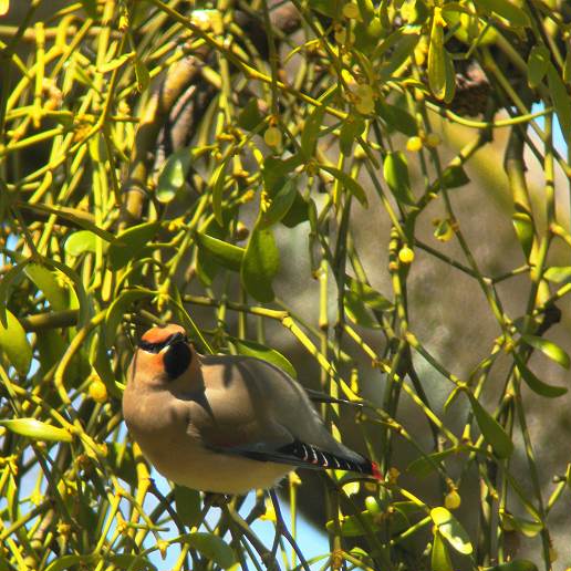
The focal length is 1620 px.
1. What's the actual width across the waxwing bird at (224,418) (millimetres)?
72 millimetres
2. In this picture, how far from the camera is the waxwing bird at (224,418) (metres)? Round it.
0.85 metres
